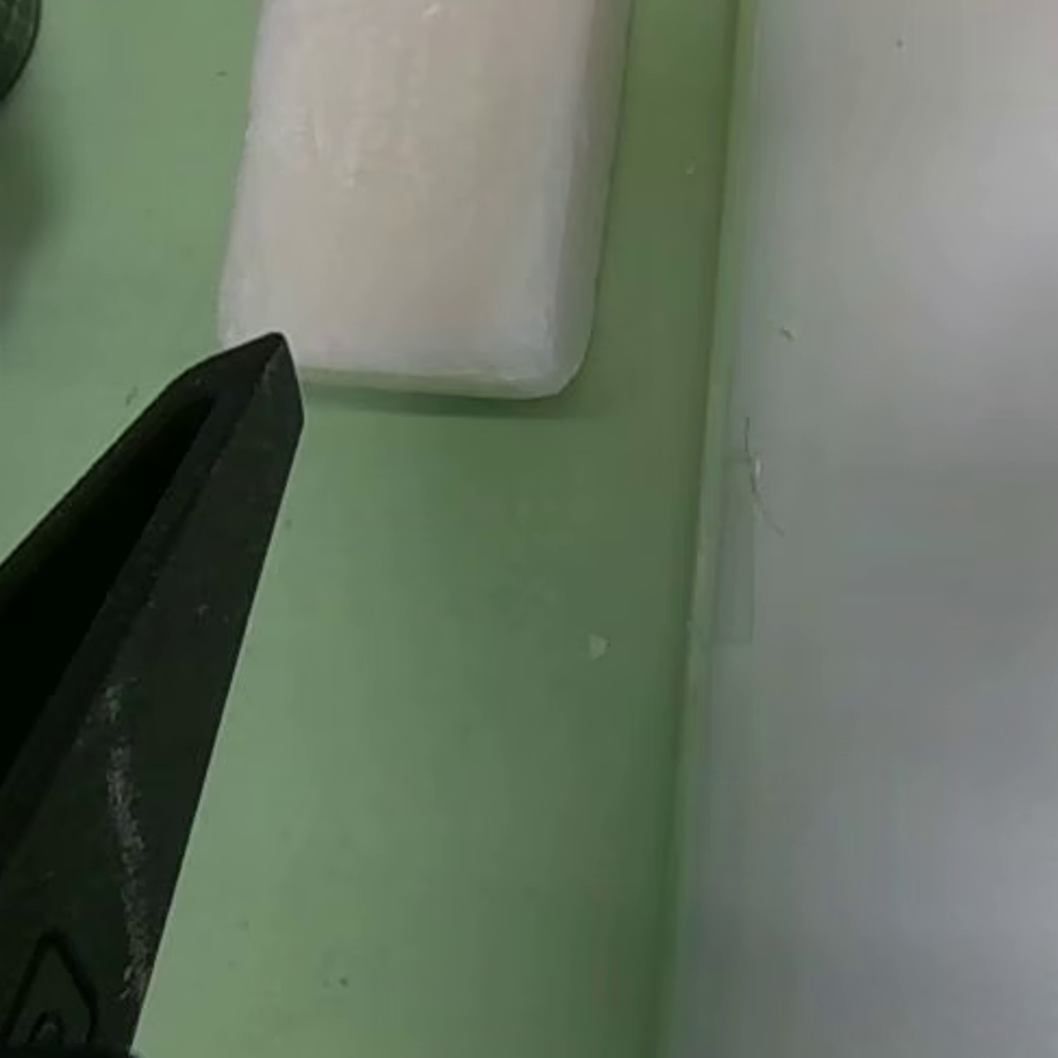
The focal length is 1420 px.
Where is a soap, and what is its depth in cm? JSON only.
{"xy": [422, 181], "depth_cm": 22.4}
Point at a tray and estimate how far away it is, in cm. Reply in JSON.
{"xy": [402, 1028], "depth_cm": 23.2}
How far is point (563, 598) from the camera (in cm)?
24.0
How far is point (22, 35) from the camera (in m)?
0.276
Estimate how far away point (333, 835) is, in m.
0.240
